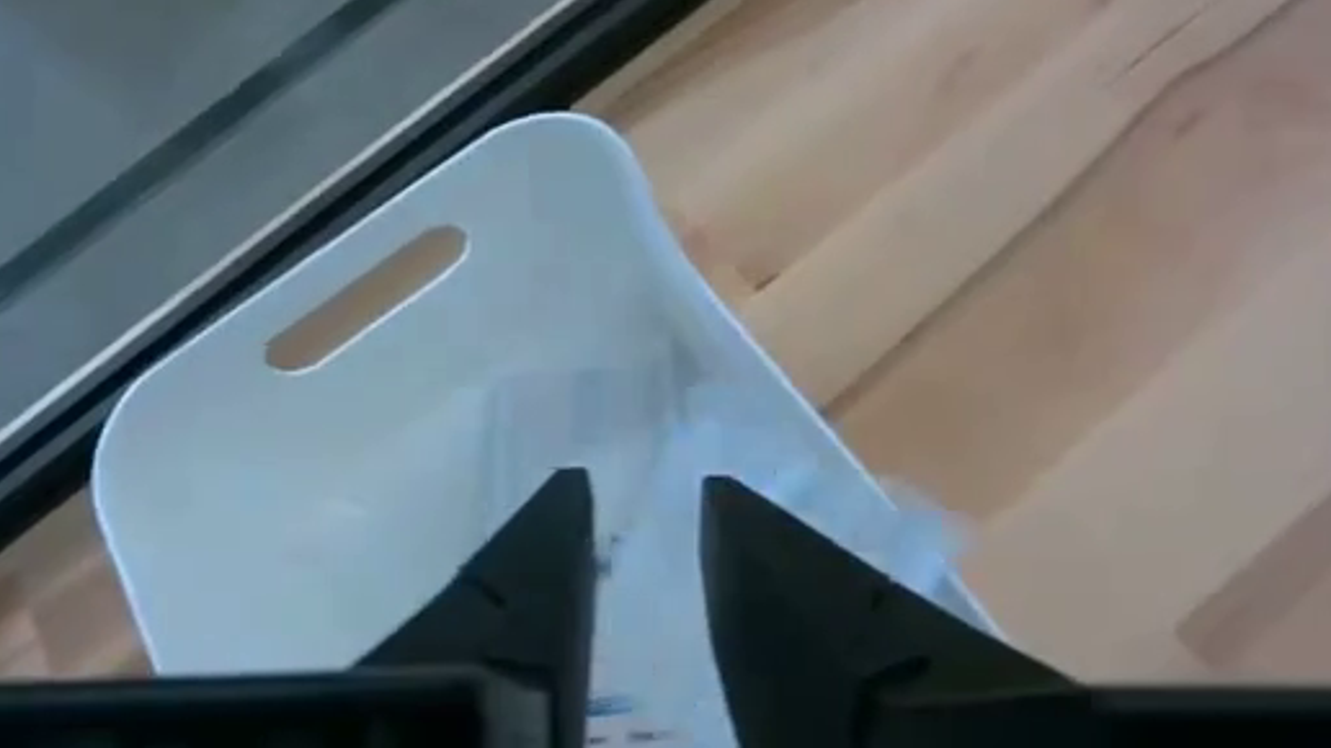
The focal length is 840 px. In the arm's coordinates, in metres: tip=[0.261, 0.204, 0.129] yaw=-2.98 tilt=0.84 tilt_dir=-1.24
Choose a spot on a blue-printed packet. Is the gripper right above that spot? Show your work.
Blue-printed packet: at (646, 744)
Spot straight below the gripper: (706, 644)
Gap right in the image: about -0.016 m
Gap up in the image: about -0.024 m
Image right, in the arm's axes = (cos(yaw), sin(yaw)) = (cos(-2.98), sin(-2.98)) = (-0.987, -0.161)
Image up, in the arm's axes = (-sin(yaw), cos(yaw)) = (0.161, -0.987)
Move = gap right * image right + gap up * image up = -0.016 * (-0.987, -0.161) + (-0.024) * (0.161, -0.987) = (0.012, 0.026) m
New position = tip + move = (0.261, 0.204) + (0.012, 0.026) = (0.273, 0.230) m
Distance to move = sqrt(0.012^2 + 0.026^2) = 0.029 m
Lined up (within 0.02 m)? 0.029 >= 0.02, so no
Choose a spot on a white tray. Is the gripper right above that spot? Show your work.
White tray: at (390, 408)
Spot straight below the gripper: (706, 644)
Gap right in the image: about -0.084 m
Gap up in the image: about 0.064 m
Image right, in the arm's axes = (cos(yaw), sin(yaw)) = (cos(-2.98), sin(-2.98)) = (-0.987, -0.161)
Image up, in the arm's axes = (-sin(yaw), cos(yaw)) = (0.161, -0.987)
Move = gap right * image right + gap up * image up = -0.084 * (-0.987, -0.161) + 0.064 * (0.161, -0.987) = (0.093, -0.050) m
New position = tip + move = (0.261, 0.204) + (0.093, -0.050) = (0.354, 0.154) m
Distance to move = sqrt(0.093^2 + (-0.050)^2) = 0.106 m
Lined up (within 0.02 m)? 0.106 >= 0.02, so no
